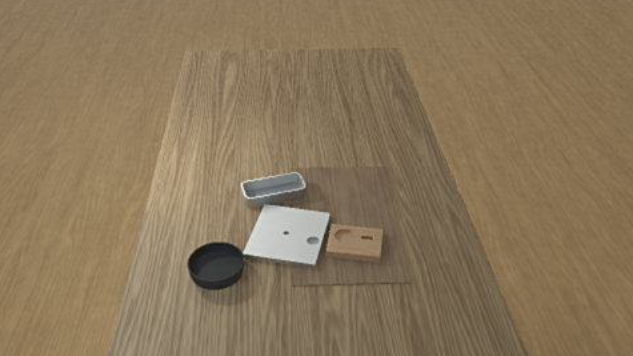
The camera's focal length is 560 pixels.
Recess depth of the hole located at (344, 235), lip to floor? About 7 mm
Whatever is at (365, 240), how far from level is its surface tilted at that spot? About 2 degrees
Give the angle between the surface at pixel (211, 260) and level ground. About 1 degree
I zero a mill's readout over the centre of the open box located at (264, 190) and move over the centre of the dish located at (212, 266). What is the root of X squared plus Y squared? About 246 mm
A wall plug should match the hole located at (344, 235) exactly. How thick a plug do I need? About 40 mm
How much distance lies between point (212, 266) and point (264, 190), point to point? About 249 mm
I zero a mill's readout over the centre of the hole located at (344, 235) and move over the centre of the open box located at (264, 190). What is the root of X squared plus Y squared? About 209 mm
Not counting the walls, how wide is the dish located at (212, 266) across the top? About 98 mm
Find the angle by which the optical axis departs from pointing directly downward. About 54 degrees
